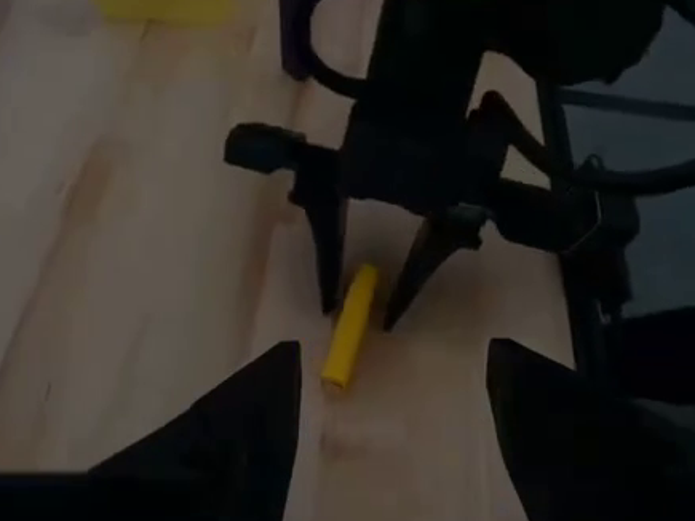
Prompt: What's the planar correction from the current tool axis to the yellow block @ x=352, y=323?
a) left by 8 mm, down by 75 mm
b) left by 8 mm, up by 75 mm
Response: a

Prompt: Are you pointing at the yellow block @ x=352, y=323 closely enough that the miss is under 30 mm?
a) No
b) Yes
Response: a

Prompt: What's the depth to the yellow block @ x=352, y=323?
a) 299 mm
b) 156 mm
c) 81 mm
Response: a

